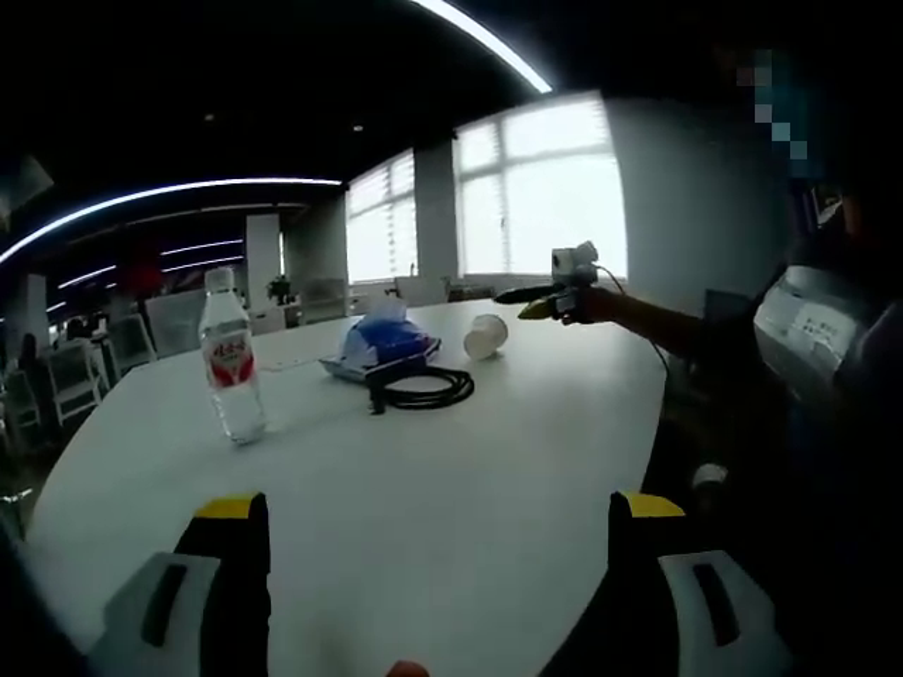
the white paper cup grip opening ... 0.091 meters
the white table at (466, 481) vs the blue tissue pack closest ... the white table
est. distance the blue tissue pack at (378, 343) to the white table ... 0.296 meters
